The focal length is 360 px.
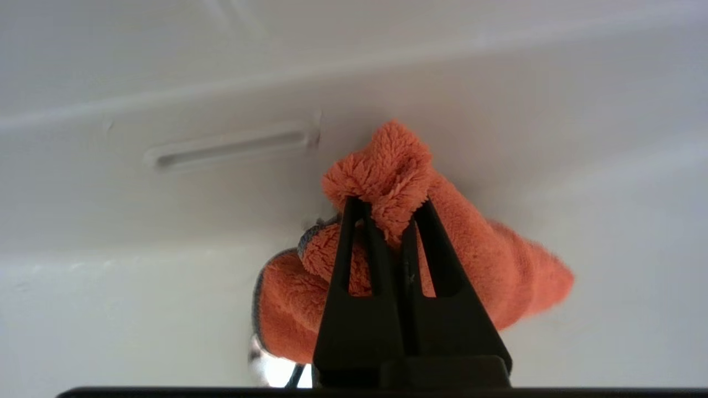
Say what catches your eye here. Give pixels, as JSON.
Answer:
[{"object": "towel", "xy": [470, 260]}]

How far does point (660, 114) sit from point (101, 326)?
0.365 meters

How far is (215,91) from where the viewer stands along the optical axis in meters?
0.183

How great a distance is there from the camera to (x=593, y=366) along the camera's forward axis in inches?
8.41

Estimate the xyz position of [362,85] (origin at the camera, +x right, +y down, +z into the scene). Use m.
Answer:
(0.003, -0.061, 0.184)

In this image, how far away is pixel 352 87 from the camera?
0.184 metres

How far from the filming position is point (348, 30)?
0.561 feet

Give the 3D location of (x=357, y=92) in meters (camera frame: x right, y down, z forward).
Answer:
(0.001, -0.058, 0.184)

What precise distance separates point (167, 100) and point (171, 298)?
0.126m

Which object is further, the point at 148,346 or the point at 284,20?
the point at 148,346

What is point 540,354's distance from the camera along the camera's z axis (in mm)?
218

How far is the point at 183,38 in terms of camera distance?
16.5 cm

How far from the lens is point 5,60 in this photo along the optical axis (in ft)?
0.553

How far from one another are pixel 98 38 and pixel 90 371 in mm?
210

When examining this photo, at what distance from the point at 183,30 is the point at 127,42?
27 millimetres

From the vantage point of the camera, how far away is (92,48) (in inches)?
6.52

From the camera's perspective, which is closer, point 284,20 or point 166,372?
point 284,20
